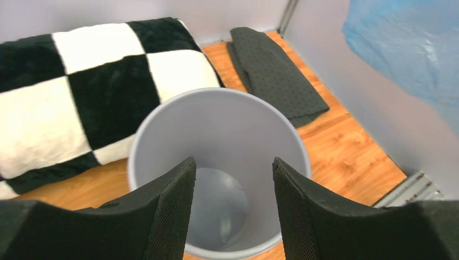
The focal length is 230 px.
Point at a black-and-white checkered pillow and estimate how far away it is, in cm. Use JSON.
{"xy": [88, 77], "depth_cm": 42.7}
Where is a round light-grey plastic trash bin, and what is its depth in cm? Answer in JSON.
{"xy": [215, 124], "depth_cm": 43.1}
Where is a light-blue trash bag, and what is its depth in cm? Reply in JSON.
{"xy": [400, 32], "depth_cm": 63.5}
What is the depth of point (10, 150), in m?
0.376
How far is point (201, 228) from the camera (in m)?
0.514
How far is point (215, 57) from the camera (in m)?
0.809
